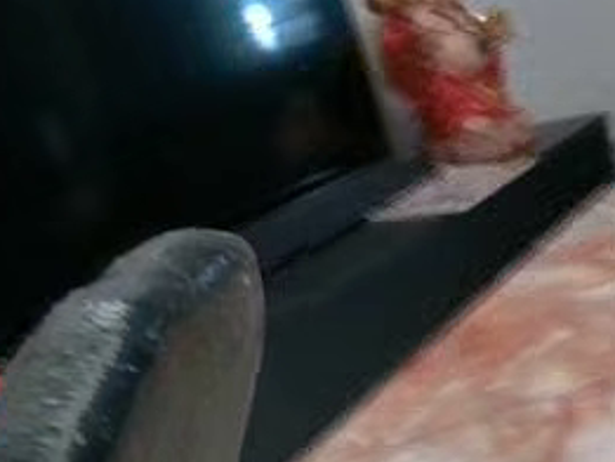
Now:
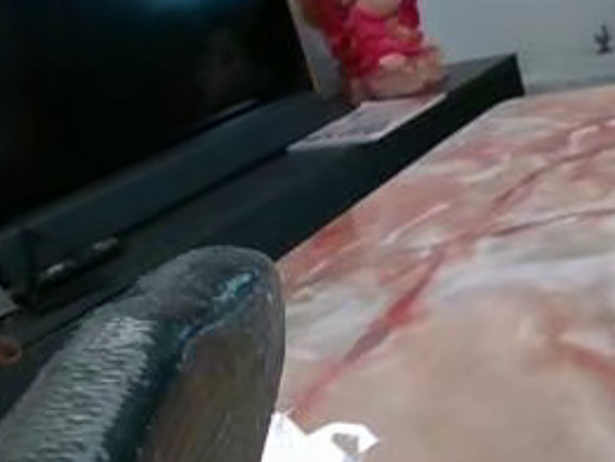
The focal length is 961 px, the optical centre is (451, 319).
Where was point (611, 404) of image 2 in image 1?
out of view
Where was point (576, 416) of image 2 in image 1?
out of view
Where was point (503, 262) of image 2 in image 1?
out of view
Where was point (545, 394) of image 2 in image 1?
out of view
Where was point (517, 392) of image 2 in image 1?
out of view
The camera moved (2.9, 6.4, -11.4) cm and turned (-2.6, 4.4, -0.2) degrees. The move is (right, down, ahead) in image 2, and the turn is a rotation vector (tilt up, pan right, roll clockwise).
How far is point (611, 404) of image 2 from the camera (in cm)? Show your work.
In image 1: out of view, so can't triangulate
Estimated depth ≈ 38.2 cm
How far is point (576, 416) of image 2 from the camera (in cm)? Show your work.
In image 1: out of view, so can't triangulate
Estimated depth ≈ 38.2 cm
